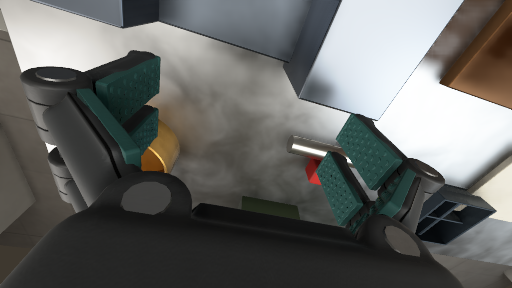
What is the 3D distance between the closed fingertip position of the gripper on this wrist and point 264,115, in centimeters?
13.0

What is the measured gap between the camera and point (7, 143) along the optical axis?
1291 mm

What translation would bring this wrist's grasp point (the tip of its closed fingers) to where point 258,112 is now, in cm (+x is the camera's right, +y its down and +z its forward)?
(0.6, -2.7, 12.5)

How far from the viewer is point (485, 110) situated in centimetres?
25.9

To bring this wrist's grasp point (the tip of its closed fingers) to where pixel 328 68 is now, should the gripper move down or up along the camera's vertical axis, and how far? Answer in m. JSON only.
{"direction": "up", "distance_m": 0.038}

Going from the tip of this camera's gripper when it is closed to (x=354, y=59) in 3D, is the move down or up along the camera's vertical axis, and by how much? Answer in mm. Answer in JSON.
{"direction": "up", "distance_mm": 43}

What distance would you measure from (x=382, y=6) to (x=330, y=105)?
0.210 feet

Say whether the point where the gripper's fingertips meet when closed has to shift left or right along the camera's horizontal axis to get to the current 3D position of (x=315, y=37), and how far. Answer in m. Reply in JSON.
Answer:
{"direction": "right", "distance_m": 0.044}

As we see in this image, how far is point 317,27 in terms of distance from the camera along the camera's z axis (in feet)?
0.468

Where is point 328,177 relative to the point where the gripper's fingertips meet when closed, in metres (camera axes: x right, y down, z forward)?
(0.050, 0.034, 0.006)

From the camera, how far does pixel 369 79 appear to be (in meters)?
0.142

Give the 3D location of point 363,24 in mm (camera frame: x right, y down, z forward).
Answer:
(65, -72, 123)

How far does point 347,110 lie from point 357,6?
0.067 metres

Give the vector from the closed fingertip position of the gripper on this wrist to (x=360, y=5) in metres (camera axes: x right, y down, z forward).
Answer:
(0.063, -0.067, -0.011)

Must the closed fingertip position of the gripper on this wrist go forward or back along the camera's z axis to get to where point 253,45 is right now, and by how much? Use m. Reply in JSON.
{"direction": "forward", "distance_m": 0.059}

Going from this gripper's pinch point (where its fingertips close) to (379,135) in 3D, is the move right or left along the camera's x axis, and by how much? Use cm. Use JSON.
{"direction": "right", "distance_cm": 6.5}

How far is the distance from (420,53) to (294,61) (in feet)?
0.289

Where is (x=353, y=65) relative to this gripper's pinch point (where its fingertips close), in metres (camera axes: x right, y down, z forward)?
(0.068, -0.040, 0.008)

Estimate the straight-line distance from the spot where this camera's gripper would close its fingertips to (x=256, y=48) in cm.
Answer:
9.7

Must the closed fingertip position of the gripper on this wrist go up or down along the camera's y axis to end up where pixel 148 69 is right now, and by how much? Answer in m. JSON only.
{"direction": "up", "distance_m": 0.022}
